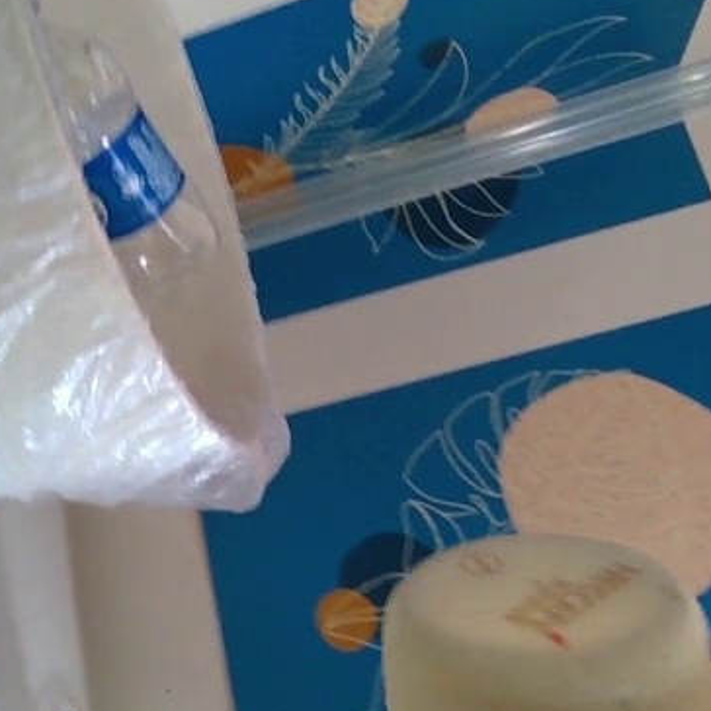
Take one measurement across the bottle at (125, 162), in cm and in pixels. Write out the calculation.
Physical size ≈ 13.2 cm
Endpoints: (57, 25), (181, 272)
Size in the image = √((181 - 57)² + (272 - 25)²) = 276 px
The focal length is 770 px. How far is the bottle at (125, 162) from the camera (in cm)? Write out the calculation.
Depth = focal length × physical size / size in the image = 770 × 13.2 / 276 = 36.8 cm
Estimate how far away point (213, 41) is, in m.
0.66
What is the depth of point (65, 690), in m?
0.71
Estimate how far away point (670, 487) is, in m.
0.75
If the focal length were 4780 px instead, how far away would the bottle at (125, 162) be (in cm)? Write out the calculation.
Depth = focal length × physical size / size in the image = 4780 × 13.2 / 276 = 228.6 cm
